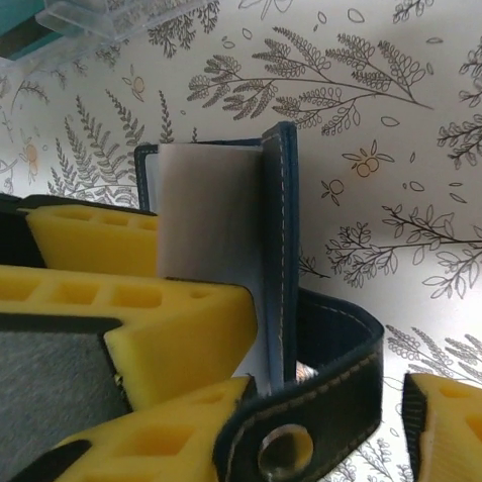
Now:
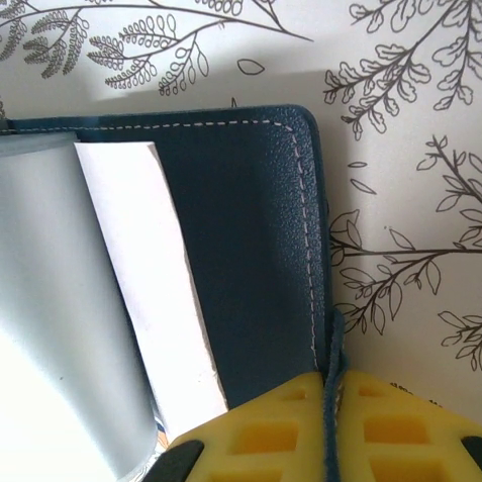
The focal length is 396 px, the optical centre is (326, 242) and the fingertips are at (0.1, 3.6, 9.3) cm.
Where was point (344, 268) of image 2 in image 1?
[439, 251]
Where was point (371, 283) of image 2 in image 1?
[457, 262]
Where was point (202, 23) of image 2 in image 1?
[360, 94]
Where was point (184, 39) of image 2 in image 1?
[345, 102]
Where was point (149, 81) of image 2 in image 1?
[315, 126]
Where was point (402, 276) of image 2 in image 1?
[480, 257]
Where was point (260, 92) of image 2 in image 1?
[394, 137]
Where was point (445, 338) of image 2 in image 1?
out of view
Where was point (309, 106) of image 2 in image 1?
[427, 147]
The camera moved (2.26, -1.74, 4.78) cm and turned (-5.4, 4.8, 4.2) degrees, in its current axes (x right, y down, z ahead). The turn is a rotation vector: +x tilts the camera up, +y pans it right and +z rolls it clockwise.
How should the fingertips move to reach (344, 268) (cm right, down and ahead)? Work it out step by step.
In image 1: (439, 251)
Lens distortion: small
Without the rotation = (439, 251) rotated by (5.4, -4.8, -4.2) degrees = (403, 207)
Disparity in y = 207 - 268 = -61 px
Pixels from centre = 207 - 242 = -35 px
Depth = (focal length * move down - pixels from centre * move ahead) / disparity = (396 * (-1.74) - (-35) * 4.78) / (-61) = (-689.04 - (-167.3)) / (-61) = -521.74 / (-61) = 8.6 cm
Right of the camera = (x - centre x) * depth / focal length = (344 - 326) * 8.6 / 396 = 0.4 cm
Down from the camera = (y - centre y) * depth / focal length = (268 - 242) * 8.6 / 396 = 0.6 cm
From the fingertips = (right, down, depth) - fingertips = (0.4, 0.6, 8.6) - (0.1, 3.6, 9.3) = (0.3, -3.0, -0.7) cm
If I closed now, would that point be between the fingertips? no
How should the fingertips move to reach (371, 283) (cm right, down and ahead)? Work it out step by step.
In image 1: (457, 262)
Lens distortion: small
Without the rotation = (457, 262) rotated by (5.4, -4.8, -4.2) degrees = (421, 216)
Disparity in y = 216 - 283 = -67 px
Pixels from centre = 216 - 242 = -26 px
Depth = (focal length * move down - pixels from centre * move ahead) / disparity = (396 * (-1.74) - (-26) * 4.78) / (-67) = (-689.04 - (-124.28)) / (-67) = -564.76 / (-67) = 8.4 cm
Right of the camera = (x - centre x) * depth / focal length = (371 - 326) * 8.4 / 396 = 1.0 cm
Down from the camera = (y - centre y) * depth / focal length = (283 - 242) * 8.4 / 396 = 0.9 cm
From the fingertips = (right, down, depth) - fingertips = (1.0, 0.9, 8.4) - (0.1, 3.6, 9.3) = (0.9, -2.7, -0.9) cm
If I closed now, would that point be between the fingertips? no
